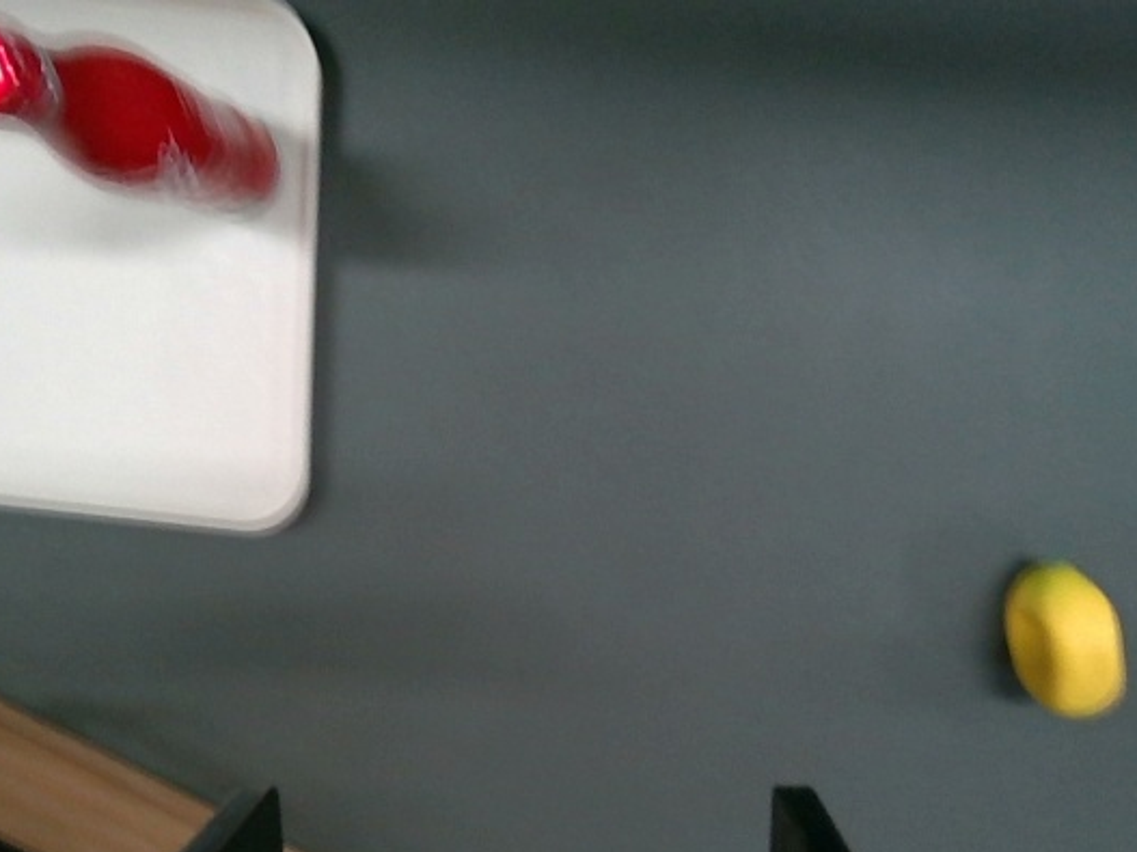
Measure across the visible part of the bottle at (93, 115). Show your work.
True size ≈ 4.6 cm
Edges: (70, 163), (126, 52)
Apparent size = √((126 − 70)² + (163 − 52)²) = 124 px
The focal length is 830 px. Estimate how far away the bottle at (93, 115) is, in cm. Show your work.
Distance = focal length × true size / apparent size = 830 × 4.6 / 124 = 30.8 cm
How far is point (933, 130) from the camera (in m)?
0.408
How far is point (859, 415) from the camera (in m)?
0.443
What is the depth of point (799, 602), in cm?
46.9
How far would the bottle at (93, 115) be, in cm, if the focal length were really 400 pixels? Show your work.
Distance = focal length × true size / apparent size = 400 × 4.6 / 124 = 14.8 cm
